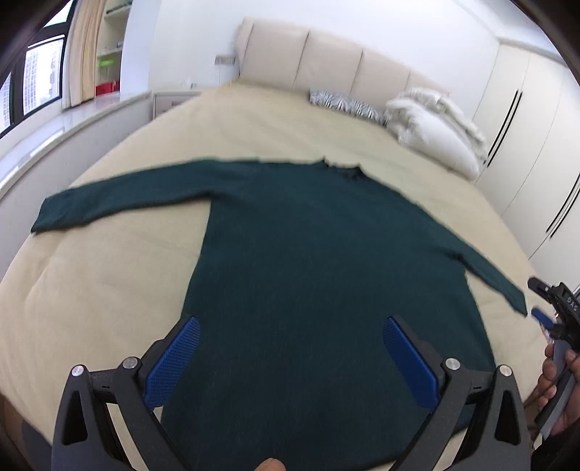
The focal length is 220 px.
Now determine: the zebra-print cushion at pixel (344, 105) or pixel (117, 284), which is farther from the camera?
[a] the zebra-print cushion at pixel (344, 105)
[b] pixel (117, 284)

[a]

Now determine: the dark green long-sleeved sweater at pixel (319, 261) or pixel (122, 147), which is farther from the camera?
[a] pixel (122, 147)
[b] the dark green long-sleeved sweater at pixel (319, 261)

[a]

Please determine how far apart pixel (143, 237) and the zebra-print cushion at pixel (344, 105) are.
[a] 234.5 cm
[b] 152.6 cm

[b]

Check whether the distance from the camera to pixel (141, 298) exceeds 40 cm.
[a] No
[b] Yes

[a]

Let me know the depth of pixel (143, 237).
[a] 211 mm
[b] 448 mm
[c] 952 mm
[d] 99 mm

[a]

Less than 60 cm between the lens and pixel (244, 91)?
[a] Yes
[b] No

[b]

